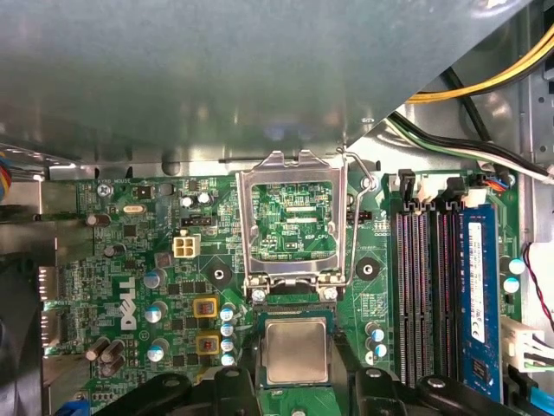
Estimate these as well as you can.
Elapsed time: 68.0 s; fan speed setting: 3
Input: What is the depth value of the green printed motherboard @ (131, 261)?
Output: roughly 17.1 cm
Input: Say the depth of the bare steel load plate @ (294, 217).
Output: roughly 17.4 cm
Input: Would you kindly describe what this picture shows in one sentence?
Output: The picture shows the inside of a computer case, with a green Dell motherboard, an open metal socket frame, a silver processor near the black gripper, and a blue memory stick on the right.
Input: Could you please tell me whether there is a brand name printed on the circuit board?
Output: Yes, a brand name is printed in white on the board.
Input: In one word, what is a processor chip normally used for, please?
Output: Computing
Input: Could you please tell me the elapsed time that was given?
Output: 68.0 s
